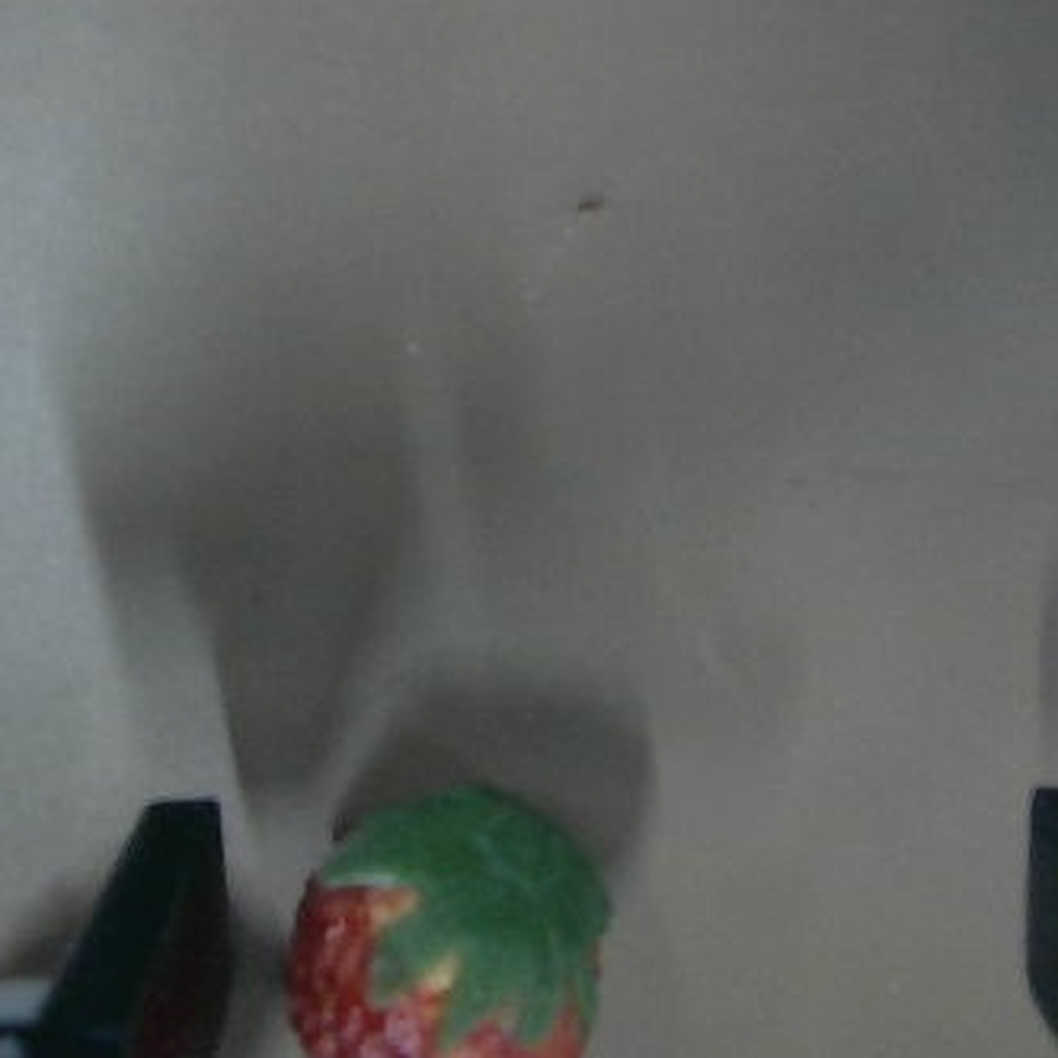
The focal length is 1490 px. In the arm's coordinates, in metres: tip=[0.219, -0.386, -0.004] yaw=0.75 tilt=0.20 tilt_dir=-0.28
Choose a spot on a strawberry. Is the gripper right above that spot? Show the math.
Strawberry: pixel (455, 918)
Going straight down, the gripper lands at: (614, 824)
Error right in the picture ≈ -0.018 m
Error up in the picture ≈ 0.006 m, ignoring height (the point only appears below the landing spot because of the viewpoint)
Picture right, in the arm's axes = (cos(yaw), sin(yaw)) = (cos(0.75), sin(0.75)) = (0.732, 0.682)
Picture up, in the arm's axes = (-sin(yaw), cos(yaw)) = (-0.682, 0.732)
Move = error right × picture right + error up × picture up = -0.018 × (0.732, 0.682) + 0.006 × (-0.682, 0.732) = (-0.017, -0.008) m
Target = tip + move = (0.219, -0.386) + (-0.017, -0.008) = (0.202, -0.394) m
Length of the move = √((-0.017)² + (-0.008)²) = 0.019 m
Lined up (within 0.02 m)? 0.019 < 0.02, so yes
